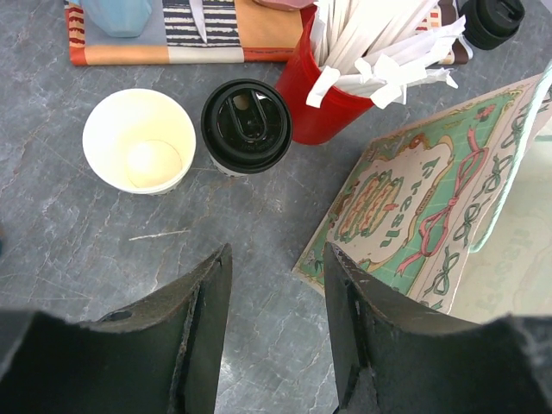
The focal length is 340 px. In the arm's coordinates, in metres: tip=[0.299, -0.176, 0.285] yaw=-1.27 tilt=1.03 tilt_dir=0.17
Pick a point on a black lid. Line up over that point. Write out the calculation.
Black lid: at (246, 118)
Going straight down, the gripper lands at: (232, 252)
Gap right in the image ≈ 0.002 m
Gap up in the image ≈ 0.123 m
Image right, in the arm's axes = (cos(yaw), sin(yaw)) = (cos(-1.27), sin(-1.27)) = (0.296, -0.955)
Image up, in the arm's axes = (-sin(yaw), cos(yaw)) = (0.955, 0.296)
Move = gap right × image right + gap up × image up = 0.002 × (0.296, -0.955) + 0.123 × (0.955, 0.296) = (0.118, 0.034) m
New position = tip + move = (0.299, -0.176) + (0.118, 0.034) = (0.417, -0.142) m
Length of the move = √(0.118² + 0.034²) = 0.123 m
Lined up already (within 0.02 m)? 0.123 ≥ 0.02, so no
